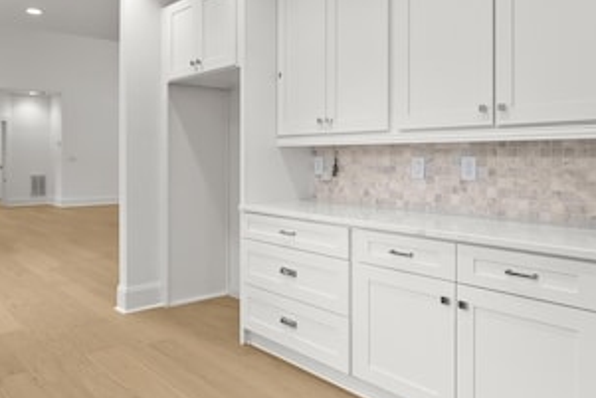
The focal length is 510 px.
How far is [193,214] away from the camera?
4.17 meters

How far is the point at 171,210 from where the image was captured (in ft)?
13.2

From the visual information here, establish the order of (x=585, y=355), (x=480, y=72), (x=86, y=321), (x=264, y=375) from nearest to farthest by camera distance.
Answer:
(x=585, y=355) < (x=480, y=72) < (x=264, y=375) < (x=86, y=321)

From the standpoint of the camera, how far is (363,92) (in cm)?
284

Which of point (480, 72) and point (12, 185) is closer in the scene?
point (480, 72)

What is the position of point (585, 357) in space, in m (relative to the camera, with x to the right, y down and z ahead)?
(0.96, 0.52, 1.91)

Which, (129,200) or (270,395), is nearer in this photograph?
(270,395)

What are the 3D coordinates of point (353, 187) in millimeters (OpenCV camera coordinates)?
(341, -98, 3414)

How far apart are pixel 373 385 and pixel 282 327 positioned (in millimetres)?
660

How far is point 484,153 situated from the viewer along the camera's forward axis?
2710 mm

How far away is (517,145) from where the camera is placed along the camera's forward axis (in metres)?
2.58

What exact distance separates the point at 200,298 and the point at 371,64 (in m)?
2.47

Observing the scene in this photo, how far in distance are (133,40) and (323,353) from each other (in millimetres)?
2697

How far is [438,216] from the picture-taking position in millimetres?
2761

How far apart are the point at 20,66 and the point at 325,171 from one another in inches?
316

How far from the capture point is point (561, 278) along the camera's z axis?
1.94 meters

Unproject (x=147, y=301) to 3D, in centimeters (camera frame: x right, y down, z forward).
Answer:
(-120, 78, 402)

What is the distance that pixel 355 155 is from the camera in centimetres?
338

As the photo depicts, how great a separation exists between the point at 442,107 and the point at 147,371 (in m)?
2.11

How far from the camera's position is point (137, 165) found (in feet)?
12.9

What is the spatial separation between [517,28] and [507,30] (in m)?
0.04

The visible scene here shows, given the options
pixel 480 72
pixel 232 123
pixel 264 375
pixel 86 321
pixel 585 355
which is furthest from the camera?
pixel 232 123

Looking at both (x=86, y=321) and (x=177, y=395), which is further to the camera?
(x=86, y=321)
